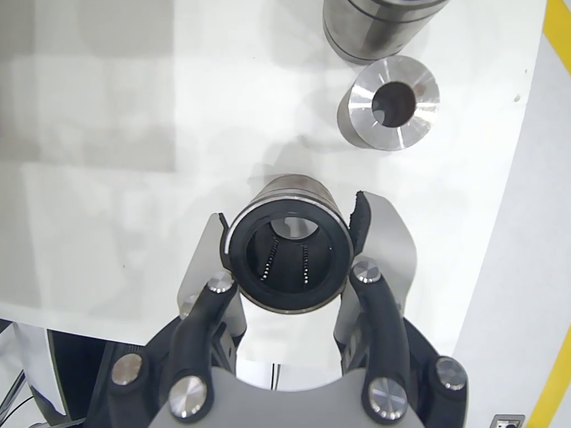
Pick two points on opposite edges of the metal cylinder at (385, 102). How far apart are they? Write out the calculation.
True size ≈ 3.7 cm
Edge pixels: (354, 81), (427, 131)
Size in pixels = √((427 - 354)² + (131 - 81)²) = 88 px
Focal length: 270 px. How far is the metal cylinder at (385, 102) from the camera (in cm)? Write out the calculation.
Distance = focal length · true size / size in pixels = 270 · 3.7 / 88 = 11.4 cm
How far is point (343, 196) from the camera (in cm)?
16.8
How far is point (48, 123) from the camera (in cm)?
17.0
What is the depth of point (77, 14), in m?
0.15
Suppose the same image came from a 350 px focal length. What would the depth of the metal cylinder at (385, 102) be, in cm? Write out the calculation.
Distance = focal length · true size / size in pixels = 350 · 3.7 / 88 = 14.7 cm
